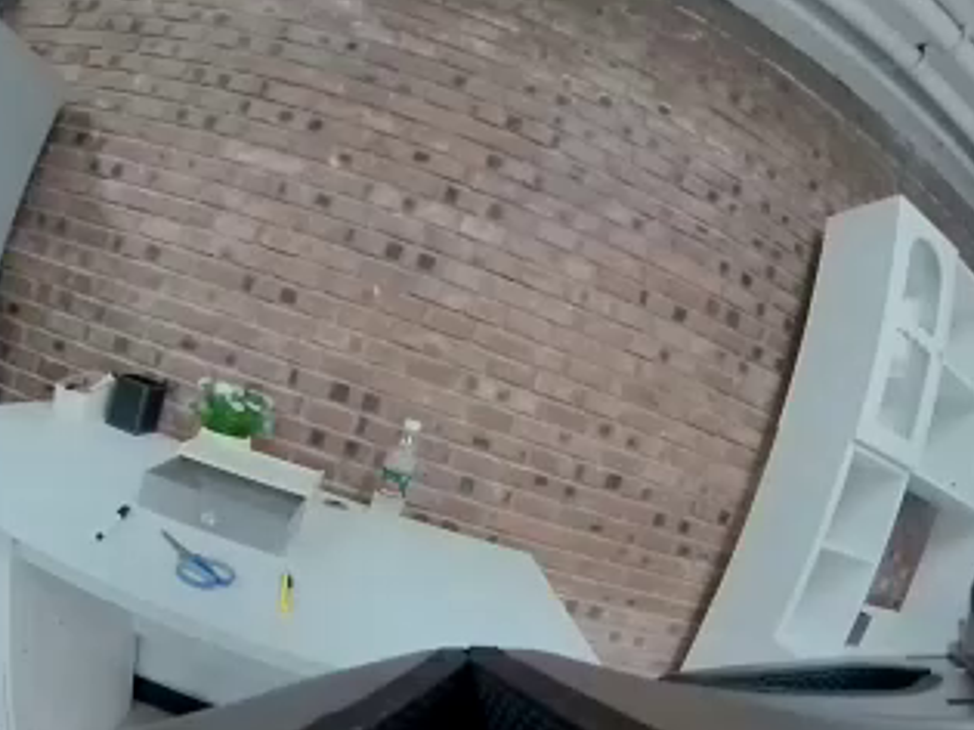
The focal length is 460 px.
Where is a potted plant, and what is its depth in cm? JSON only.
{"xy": [233, 409], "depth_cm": 91.1}
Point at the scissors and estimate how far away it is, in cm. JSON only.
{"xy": [205, 576], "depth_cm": 51.9}
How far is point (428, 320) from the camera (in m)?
1.072
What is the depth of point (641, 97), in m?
1.087
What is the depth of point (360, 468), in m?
1.080
